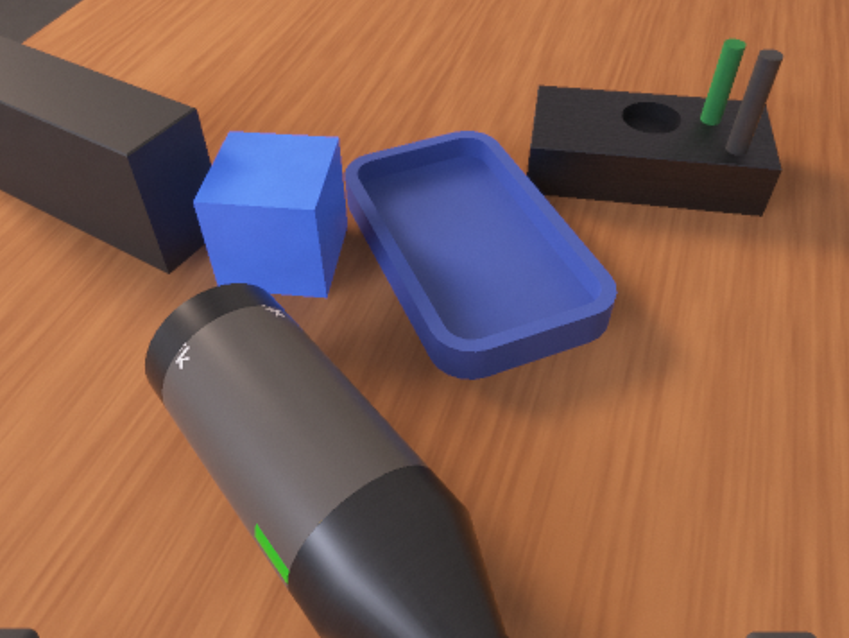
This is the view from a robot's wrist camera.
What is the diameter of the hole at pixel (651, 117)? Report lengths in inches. 1.2
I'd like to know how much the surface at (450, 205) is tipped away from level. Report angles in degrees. 0
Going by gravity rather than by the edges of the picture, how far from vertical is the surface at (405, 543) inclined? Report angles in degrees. 65
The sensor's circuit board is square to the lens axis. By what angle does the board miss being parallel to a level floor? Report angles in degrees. 42
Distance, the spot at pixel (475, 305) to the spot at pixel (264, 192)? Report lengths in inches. 4.0
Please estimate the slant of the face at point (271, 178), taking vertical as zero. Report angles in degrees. 90
